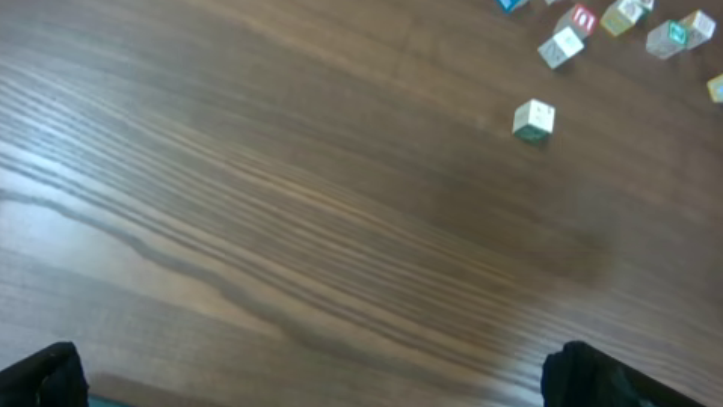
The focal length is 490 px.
Of point [347, 226] and point [107, 269], the one farther from the camera is point [347, 226].
The depth offset of point [510, 184] relative to point [213, 383] is fourteen centimetres.
The distance of point [510, 184] from point [107, 269] is about forty centimetres.
Point [292, 154] has a depth from the camera of forty-six centimetres.
The camera's distance to point [369, 225] comes out to forty-seven centimetres.
The vector from point [292, 154] to point [369, 225] has a length of ten centimetres.
